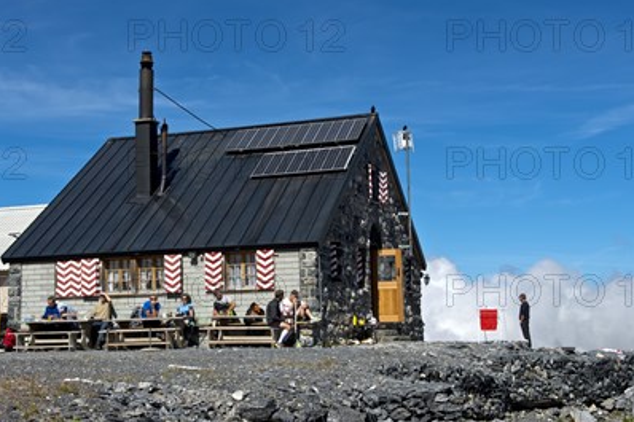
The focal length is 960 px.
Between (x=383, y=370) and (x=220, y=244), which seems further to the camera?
(x=220, y=244)

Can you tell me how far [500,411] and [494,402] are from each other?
383mm

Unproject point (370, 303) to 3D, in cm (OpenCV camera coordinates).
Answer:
(168, 291, 3048)

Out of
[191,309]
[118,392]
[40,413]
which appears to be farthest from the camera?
[191,309]

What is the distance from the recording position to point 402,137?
31056 mm

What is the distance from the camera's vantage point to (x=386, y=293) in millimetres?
30671

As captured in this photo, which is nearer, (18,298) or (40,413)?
(40,413)

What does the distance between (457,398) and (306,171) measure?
46.8ft

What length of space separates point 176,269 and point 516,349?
10.3 metres

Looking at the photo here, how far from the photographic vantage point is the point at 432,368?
1857 centimetres

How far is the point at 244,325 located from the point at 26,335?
20.6 feet

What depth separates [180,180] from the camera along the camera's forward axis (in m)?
32.1

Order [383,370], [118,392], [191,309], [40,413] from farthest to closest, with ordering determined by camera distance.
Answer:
[191,309], [383,370], [118,392], [40,413]

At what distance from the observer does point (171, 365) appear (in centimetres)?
1711

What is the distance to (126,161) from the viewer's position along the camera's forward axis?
112ft

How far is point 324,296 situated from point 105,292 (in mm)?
6994

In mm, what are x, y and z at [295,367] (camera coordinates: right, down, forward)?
(-380, 2750, 16980)

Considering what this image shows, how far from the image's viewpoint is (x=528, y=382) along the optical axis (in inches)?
845

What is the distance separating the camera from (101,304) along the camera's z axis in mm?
26276

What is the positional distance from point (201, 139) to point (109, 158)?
3533mm

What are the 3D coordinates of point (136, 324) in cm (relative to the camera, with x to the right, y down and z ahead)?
(-492, 308, 2606)

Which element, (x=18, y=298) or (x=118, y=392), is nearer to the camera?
(x=118, y=392)

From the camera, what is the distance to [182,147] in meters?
34.1
